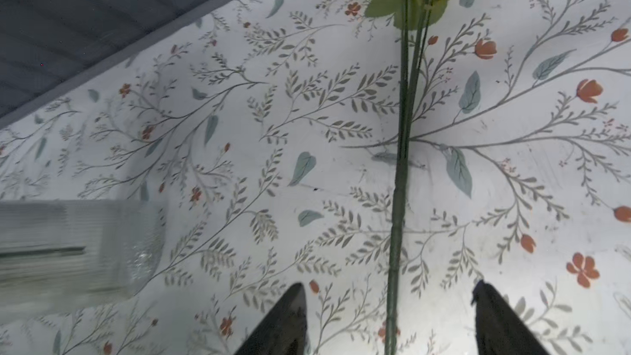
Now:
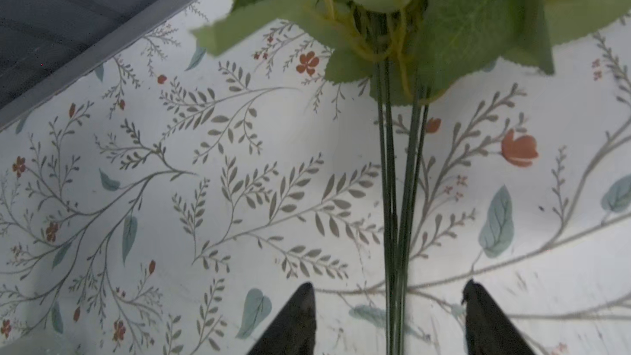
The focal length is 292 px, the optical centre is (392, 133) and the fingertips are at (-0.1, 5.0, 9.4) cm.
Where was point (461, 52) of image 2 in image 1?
out of view
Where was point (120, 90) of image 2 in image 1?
[213, 34]
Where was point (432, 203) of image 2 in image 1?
[430, 85]
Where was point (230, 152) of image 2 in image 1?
[293, 67]
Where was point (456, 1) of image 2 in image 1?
out of view
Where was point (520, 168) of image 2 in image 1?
[485, 60]
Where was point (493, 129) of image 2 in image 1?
[470, 39]
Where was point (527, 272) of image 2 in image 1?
[487, 119]
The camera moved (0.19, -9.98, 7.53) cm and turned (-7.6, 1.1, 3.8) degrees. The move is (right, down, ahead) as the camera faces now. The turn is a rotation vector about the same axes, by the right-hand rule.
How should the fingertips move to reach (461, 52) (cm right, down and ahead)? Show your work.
Match in image 1: out of view, so can't triangulate
Estimated depth ≈ 9.3 cm
Right of the camera ≈ 2.2 cm
Down from the camera ≈ -2.4 cm
From the fingertips = (right, down, depth) - fingertips = (2.2, -2.4, 9.3) - (-0.1, 5.0, 9.4) = (2.3, -7.4, -0.1) cm
Is that point where the fingertips would close? no
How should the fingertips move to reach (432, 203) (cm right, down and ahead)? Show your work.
Match in image 1: (430, 85)
Lens distortion: small
With the camera's turn undone = (430, 85) rotated by (7.6, -1.1, -3.8) degrees = (421, 42)
Disparity in y = 42 - 203 = -161 px
Pixels from centre = 42 - 133 = -91 px
Depth = (focal length * move down - pixels from centre * move ahead) / disparity = (292 * (-9.98) - (-91) * 7.53) / (-161) = (-2914.16 - (-685.23)) / (-161) = -2228.93 / (-161) = 13.8 cm
Right of the camera ≈ 1.9 cm
Down from the camera ≈ 3.1 cm
From the fingertips = (right, down, depth) - fingertips = (1.9, 3.1, 13.8) - (-0.1, 5.0, 9.4) = (2.0, -1.9, 4.4) cm
Is that point where the fingertips would close? no
